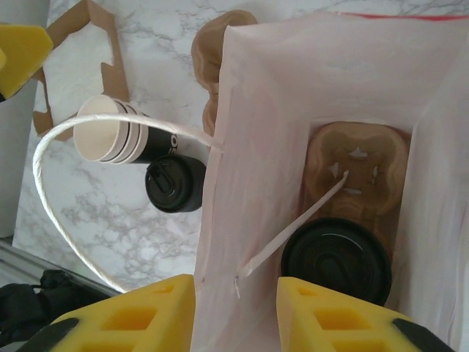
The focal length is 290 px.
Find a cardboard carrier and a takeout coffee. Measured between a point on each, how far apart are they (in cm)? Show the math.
Cardboard carrier: pixel (355, 157), depth ≈ 36.0 cm
Takeout coffee: pixel (337, 257), depth ≈ 23.3 cm
Offset across the image ≈ 11.3 cm
Depth offset = 36.0 - 23.3 = 12.7 cm
Distance = √(offset across the image² + depth offset²) = √(11.3² + 12.7²) = 17.0 cm
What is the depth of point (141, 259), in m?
0.506
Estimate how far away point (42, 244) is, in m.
0.631
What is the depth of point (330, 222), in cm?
24.8
